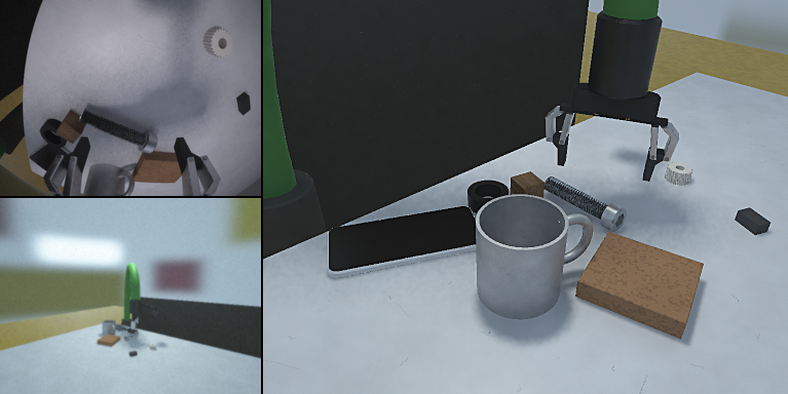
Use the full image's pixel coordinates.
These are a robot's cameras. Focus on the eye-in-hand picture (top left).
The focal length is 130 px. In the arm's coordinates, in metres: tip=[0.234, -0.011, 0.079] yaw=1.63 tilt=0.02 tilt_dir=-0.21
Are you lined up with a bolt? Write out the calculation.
Bolt: pixel (121, 132)
Spot straight below the gripper: (132, 114)
Gap right in the picture ≈ -0.014 m
Gap up in the picture ≈ -0.013 m
Picture right, in the arm's axes = (cos(yaw), sin(yaw)) = (cos(1.63), sin(1.63)) = (-0.059, 0.998)
Picture up, in the arm's axes = (-sin(yaw), cos(yaw)) = (-0.998, -0.059)
Move = gap right × picture right + gap up × picture up = -0.014 × (-0.059, 0.998) + (-0.013) × (-0.998, -0.059) = (0.014, -0.013) m
Goal = tip + move = (0.234, -0.011) + (0.014, -0.013) = (0.248, -0.024) m
Distance to move = √(0.014² + (-0.013)²) = 0.019 m
Lined up (within 0.02 m)? 0.019 < 0.02, so yes
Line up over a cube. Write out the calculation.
Cube: pixel (71, 127)
Spot straight below the gripper: (132, 114)
Gap right in the picture ≈ -0.079 m
Gap up in the picture ≈ -0.001 m
Picture right, in the arm's axes = (cos(yaw), sin(yaw)) = (cos(1.63), sin(1.63)) = (-0.059, 0.998)
Picture up, in the arm's axes = (-sin(yaw), cos(yaw)) = (-0.998, -0.059)
Move = gap right × picture right + gap up × picture up = -0.079 × (-0.059, 0.998) + (-0.001) × (-0.998, -0.059) = (0.006, -0.079) m
Goal = tip + move = (0.234, -0.011) + (0.006, -0.079) = (0.240, -0.090) m
Distance to move = √(0.006² + (-0.079)²) = 0.079 m
Lined up before moving (within 0.02 m)? 0.079 ≥ 0.02, so no
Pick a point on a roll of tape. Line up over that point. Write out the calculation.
Roll of tape: pixel (50, 135)
Spot straight below the gripper: (132, 114)
Gap right in the picture ≈ -0.145 m
Gap up in the picture ≈ -0.046 m
Picture right, in the arm's axes = (cos(yaw), sin(yaw)) = (cos(1.63), sin(1.63)) = (-0.059, 0.998)
Picture up, in the arm's axes = (-sin(yaw), cos(yaw)) = (-0.998, -0.059)
Move = gap right × picture right + gap up × picture up = -0.145 × (-0.059, 0.998) + (-0.046) × (-0.998, -0.059) = (0.054, -0.142) m
Goal = tip + move = (0.234, -0.011) + (0.054, -0.142) = (0.288, -0.153) m
Distance to move = √(0.054² + (-0.142)²) = 0.152 m
Lined up before moving (within 0.02 m)? 0.152 ≥ 0.02, so no
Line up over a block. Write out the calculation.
Block: pixel (243, 103)
Spot straight below the gripper: (132, 114)
Gap right in the picture ≈ 0.173 m
Gap up in the picture ≈ 0.026 m
Picture right, in the arm's axes = (cos(yaw), sin(yaw)) = (cos(1.63), sin(1.63)) = (-0.059, 0.998)
Picture up, in the arm's axes = (-sin(yaw), cos(yaw)) = (-0.998, -0.059)
Move = gap right × picture right + gap up × picture up = 0.173 × (-0.059, 0.998) + 0.026 × (-0.998, -0.059) = (-0.036, 0.171) m
Goal = tip + move = (0.234, -0.011) + (-0.036, 0.171) = (0.198, 0.160) m
Distance to move = √((-0.036)² + 0.171²) = 0.175 m
Lined up before moving (within 0.02 m)? 0.175 ≥ 0.02, so no
